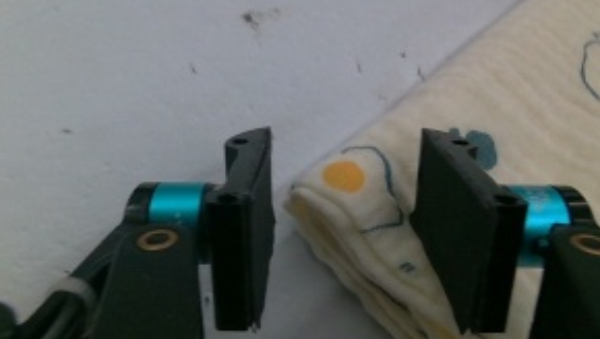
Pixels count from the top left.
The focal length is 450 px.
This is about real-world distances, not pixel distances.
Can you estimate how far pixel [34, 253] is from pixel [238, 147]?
58 millimeters
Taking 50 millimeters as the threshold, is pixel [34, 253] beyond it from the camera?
yes
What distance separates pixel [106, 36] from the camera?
134 millimeters
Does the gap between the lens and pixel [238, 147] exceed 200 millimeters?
no
